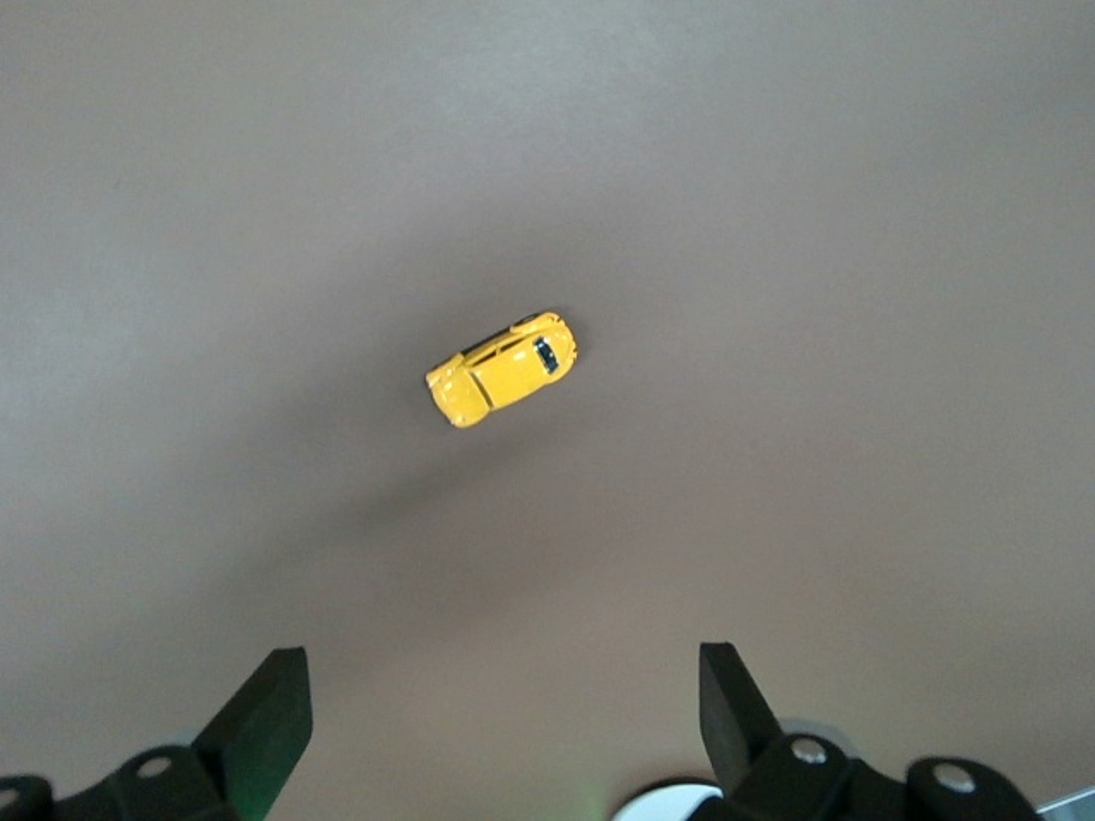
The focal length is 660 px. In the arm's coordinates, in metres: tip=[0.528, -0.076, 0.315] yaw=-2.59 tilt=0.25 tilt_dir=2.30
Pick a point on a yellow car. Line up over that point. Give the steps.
Yellow car: at (491, 375)
Spot straight below the gripper: (509, 346)
Gap right in the picture ≈ -0.013 m
Gap up in the picture ≈ -0.019 m
Picture right, in the arm's axes = (cos(yaw), sin(yaw)) = (cos(-2.59), sin(-2.59)) = (-0.852, -0.524)
Picture up, in the arm's axes = (-sin(yaw), cos(yaw)) = (0.524, -0.852)
Move = gap right × picture right + gap up × picture up = -0.013 × (-0.852, -0.524) + (-0.019) × (0.524, -0.852) = (0.001, 0.023) m
Goal = tip + move = (0.528, -0.076) + (0.001, 0.023) = (0.529, -0.053) m
Distance to move = √(0.001² + 0.023²) = 0.023 m
Lined up to begin with (within 0.02 m)? 0.023 ≥ 0.02, so no
